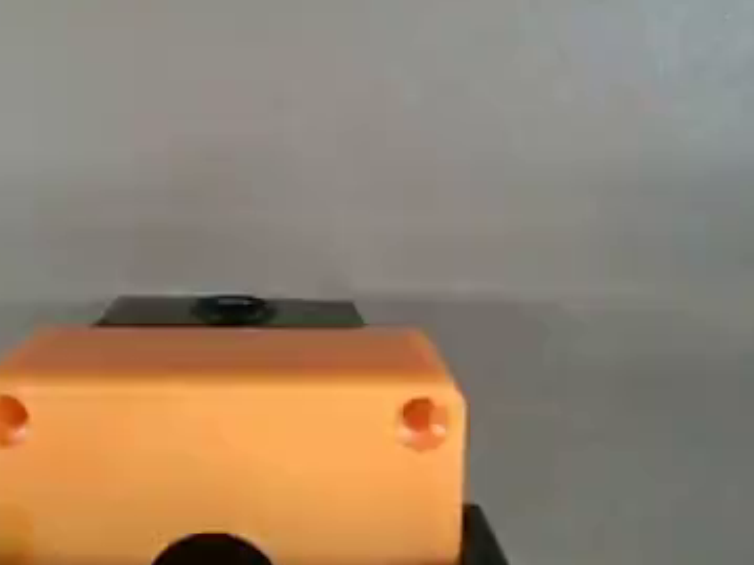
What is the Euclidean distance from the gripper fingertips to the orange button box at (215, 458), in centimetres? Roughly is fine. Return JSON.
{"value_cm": 4}
